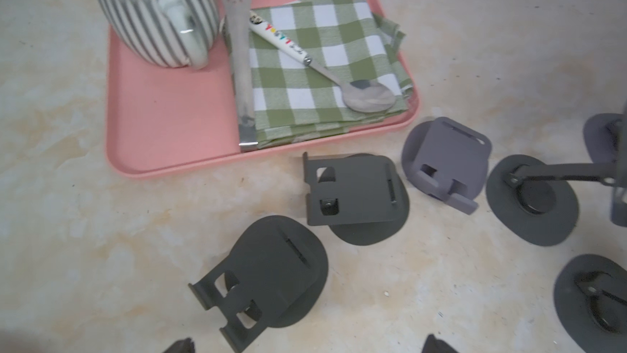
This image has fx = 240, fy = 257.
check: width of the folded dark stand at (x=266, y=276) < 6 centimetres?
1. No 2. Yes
1
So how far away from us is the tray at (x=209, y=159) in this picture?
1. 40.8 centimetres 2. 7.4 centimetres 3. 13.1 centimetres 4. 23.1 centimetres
4
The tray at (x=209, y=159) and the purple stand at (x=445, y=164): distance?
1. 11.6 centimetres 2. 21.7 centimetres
2
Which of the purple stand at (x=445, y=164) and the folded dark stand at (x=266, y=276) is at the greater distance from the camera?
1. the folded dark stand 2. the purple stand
2
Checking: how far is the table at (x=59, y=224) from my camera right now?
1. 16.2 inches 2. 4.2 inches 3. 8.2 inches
3
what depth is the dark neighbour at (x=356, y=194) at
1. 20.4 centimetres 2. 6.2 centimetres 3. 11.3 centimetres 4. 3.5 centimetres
1
